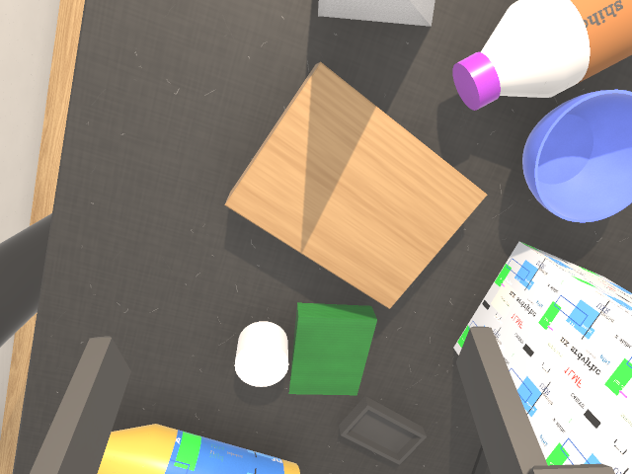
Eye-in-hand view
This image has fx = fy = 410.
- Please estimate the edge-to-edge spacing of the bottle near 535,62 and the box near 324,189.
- 3.4 centimeters
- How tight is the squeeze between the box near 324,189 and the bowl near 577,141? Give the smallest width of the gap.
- 2.7 centimeters
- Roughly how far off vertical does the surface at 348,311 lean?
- 0°
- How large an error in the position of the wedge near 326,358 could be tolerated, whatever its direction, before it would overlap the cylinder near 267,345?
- 0.5 centimeters
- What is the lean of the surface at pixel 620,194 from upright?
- 11°
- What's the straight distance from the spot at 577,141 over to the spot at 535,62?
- 9.6 centimeters
